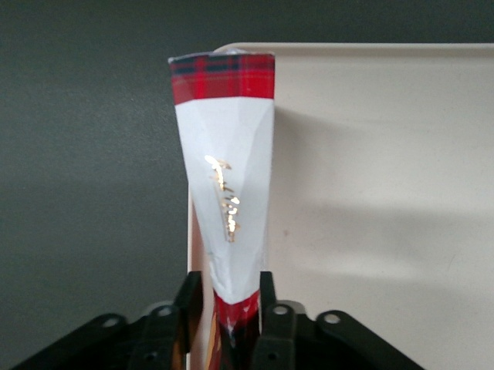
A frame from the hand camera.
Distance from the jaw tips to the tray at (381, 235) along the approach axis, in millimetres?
50 mm
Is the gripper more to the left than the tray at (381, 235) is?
yes
